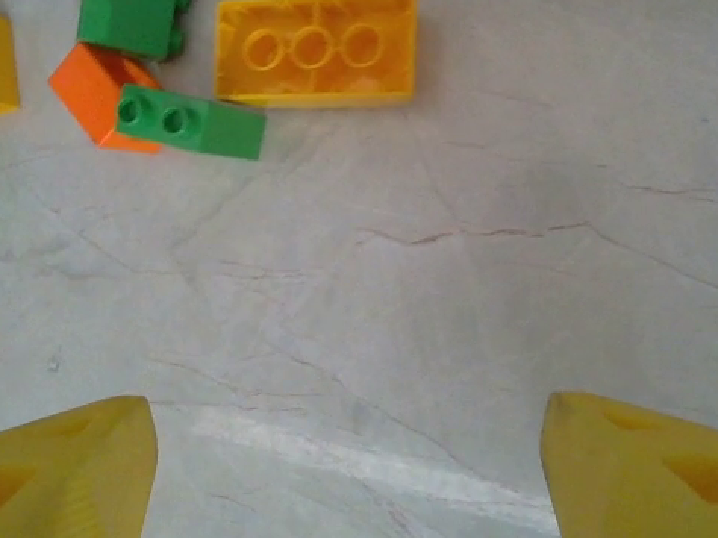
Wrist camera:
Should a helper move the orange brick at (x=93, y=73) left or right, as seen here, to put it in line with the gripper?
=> right
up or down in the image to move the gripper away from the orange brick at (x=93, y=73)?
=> down
